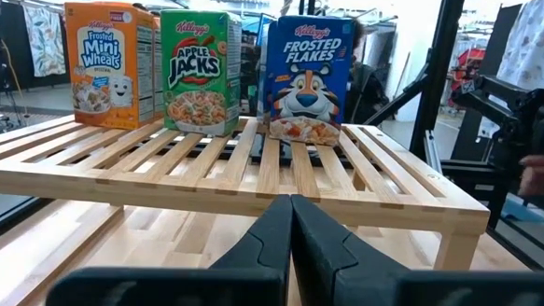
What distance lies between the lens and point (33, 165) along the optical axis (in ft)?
0.684

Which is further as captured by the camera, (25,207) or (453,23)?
(453,23)

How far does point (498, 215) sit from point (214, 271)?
0.959 meters

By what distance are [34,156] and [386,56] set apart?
510.6 centimetres

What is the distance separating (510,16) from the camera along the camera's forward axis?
310.1 cm

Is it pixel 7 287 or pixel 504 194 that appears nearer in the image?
pixel 7 287

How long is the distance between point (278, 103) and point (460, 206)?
0.598 ft

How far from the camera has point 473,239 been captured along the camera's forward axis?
0.203 meters

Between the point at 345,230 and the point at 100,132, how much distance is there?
30.5cm

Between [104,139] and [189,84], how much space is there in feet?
0.318

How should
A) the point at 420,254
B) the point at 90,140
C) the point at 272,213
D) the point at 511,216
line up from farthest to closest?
1. the point at 511,216
2. the point at 420,254
3. the point at 90,140
4. the point at 272,213

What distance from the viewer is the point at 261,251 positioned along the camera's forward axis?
64 mm

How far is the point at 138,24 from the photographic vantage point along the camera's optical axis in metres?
0.294

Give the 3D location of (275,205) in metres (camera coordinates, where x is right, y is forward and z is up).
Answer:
(0.001, 0.093, -0.016)

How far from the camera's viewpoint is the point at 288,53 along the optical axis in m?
0.293

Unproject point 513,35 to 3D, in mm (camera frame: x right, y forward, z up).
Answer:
(2365, 2995, 1146)

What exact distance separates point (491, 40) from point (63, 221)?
4164 millimetres

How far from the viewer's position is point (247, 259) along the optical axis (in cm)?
6.0

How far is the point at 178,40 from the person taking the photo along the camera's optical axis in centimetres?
29.7

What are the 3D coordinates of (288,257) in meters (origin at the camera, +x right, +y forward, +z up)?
(0.004, 0.064, -0.022)

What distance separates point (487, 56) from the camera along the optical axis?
3.340 m

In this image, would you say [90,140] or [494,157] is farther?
[494,157]

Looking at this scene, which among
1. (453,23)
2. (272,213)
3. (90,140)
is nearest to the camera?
(272,213)
